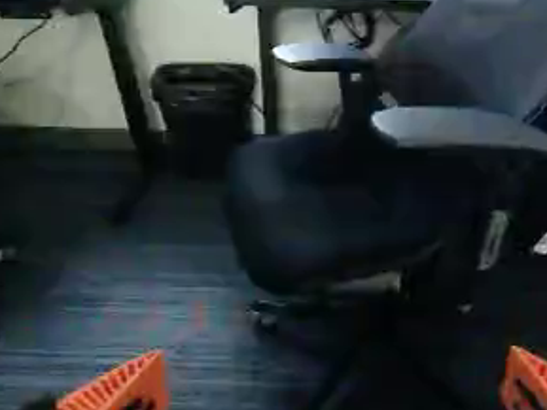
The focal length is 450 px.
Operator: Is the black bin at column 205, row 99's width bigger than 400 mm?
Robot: Nope.
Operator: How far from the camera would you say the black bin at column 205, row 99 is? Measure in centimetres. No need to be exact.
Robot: 162 cm.
